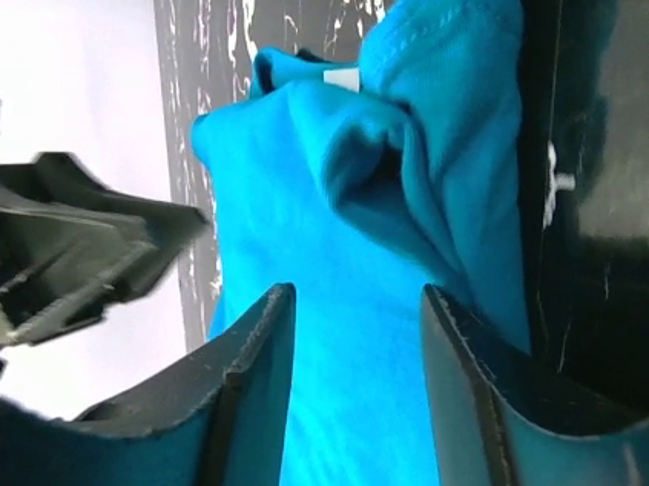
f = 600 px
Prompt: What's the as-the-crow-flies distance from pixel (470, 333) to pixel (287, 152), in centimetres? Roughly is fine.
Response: around 10 cm

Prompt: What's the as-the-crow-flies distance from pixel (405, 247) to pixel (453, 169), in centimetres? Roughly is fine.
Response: around 2 cm

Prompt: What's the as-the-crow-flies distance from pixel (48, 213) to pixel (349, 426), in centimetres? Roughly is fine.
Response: around 19 cm

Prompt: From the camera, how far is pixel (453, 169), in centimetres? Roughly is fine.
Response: around 12 cm

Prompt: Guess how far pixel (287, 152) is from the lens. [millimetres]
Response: around 191 mm

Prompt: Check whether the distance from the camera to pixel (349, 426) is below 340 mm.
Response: yes

